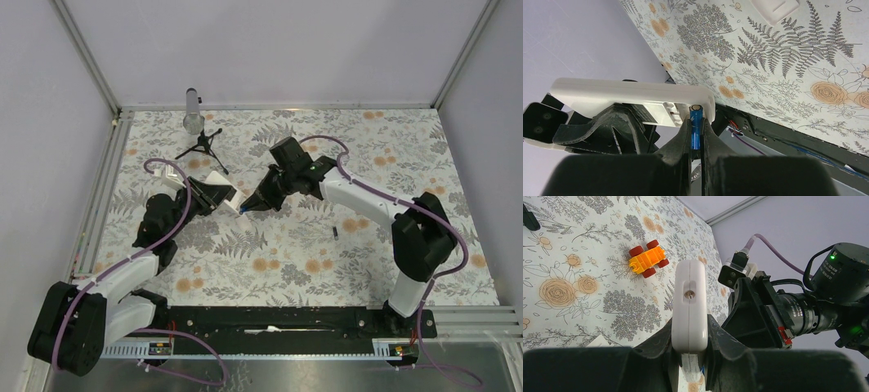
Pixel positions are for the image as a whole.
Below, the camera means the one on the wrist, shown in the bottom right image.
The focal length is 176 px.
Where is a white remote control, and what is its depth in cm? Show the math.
Position in the image: (689, 306)
Edges: (672, 320), (706, 320)
Span in the image = 706 - 672 = 34 px
Actual span ≈ 1.6 cm
Distance = focal length · actual span / span in the image = 176 · 1.6 / 34 = 8.3 cm
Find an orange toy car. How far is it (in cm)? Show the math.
Position in the image: (646, 259)
Edges: (640, 245), (654, 273)
Span in the image = √((654 - 640)² + (273 - 245)²) = 31 px
Actual span ≈ 6.0 cm
Distance = focal length · actual span / span in the image = 176 · 6.0 / 31 = 34.1 cm
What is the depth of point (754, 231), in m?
0.828
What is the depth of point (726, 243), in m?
0.898
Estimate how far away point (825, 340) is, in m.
0.694
